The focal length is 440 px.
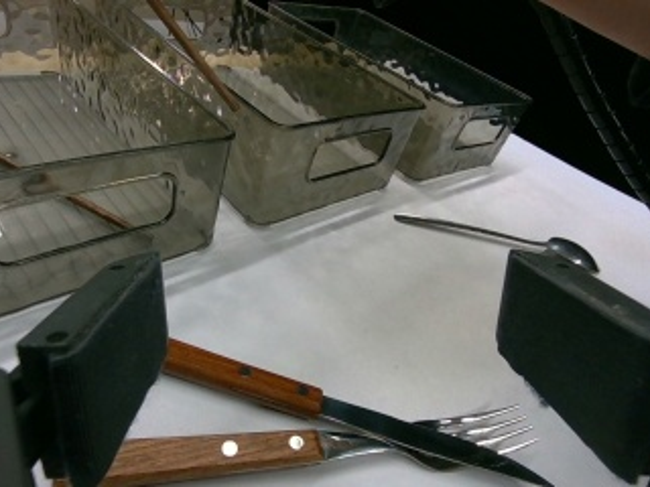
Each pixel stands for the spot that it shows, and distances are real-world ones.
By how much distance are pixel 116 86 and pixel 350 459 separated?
0.921 feet

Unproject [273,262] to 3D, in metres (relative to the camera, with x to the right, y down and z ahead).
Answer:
(-0.033, 0.012, 0.273)

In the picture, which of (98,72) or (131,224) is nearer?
(131,224)

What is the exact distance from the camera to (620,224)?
471 millimetres

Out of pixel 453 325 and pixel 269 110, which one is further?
pixel 269 110

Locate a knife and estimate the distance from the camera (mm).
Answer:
[275,386], 194 mm

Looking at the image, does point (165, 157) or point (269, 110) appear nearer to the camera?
point (165, 157)

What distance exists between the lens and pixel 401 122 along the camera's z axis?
329 millimetres

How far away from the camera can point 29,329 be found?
19.0 centimetres

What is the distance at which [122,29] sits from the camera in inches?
13.45

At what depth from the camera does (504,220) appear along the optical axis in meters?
0.407

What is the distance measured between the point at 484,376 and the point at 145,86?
0.881ft

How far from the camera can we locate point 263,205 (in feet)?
0.926

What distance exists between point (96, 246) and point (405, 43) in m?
0.471

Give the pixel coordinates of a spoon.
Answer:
(496, 236)

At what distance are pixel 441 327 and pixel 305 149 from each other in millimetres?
137

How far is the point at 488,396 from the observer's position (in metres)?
0.242

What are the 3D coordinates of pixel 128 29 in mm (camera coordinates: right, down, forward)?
(-154, -168, 335)

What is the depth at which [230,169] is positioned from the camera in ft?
0.948
